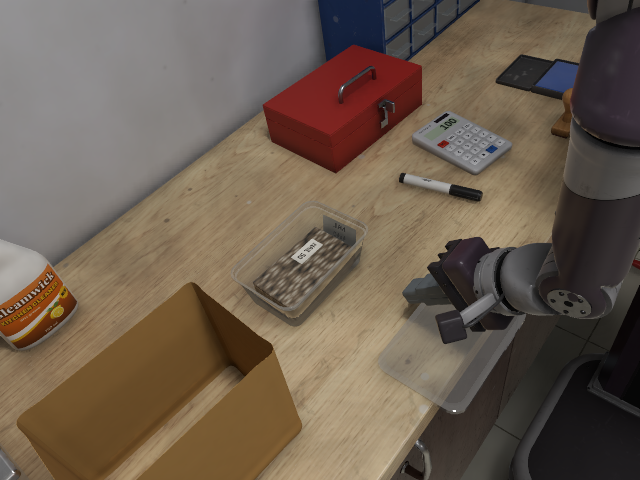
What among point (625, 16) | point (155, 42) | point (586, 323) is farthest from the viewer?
point (586, 323)

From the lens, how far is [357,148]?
0.961m

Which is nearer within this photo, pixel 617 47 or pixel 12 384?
pixel 617 47

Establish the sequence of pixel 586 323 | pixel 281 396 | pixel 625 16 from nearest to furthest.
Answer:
1. pixel 625 16
2. pixel 281 396
3. pixel 586 323

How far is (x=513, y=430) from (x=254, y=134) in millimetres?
1083

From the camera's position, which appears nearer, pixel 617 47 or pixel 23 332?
pixel 617 47

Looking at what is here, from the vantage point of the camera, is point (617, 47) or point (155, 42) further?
point (155, 42)

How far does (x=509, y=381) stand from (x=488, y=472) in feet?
1.045

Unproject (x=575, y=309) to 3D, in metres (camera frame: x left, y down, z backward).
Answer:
(-0.223, 0.061, -0.475)

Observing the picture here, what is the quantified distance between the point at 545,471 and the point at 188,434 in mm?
1000

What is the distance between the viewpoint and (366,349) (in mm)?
698

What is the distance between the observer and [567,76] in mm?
1027

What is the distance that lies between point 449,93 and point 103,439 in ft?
2.784

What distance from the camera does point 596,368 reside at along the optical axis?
133.6 cm

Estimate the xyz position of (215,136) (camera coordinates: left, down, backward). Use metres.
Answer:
(0.202, -0.200, -1.052)

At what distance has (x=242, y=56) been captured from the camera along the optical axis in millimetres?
1026

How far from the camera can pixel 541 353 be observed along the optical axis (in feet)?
5.425

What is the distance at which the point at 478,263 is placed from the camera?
1.844 feet

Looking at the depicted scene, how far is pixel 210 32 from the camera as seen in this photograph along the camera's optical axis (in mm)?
948

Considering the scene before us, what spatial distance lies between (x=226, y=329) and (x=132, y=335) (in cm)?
10.1

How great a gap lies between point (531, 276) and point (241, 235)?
0.491 m

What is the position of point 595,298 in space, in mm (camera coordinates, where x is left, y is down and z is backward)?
(-230, 49, -455)

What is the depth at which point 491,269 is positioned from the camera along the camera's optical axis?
53.7 centimetres
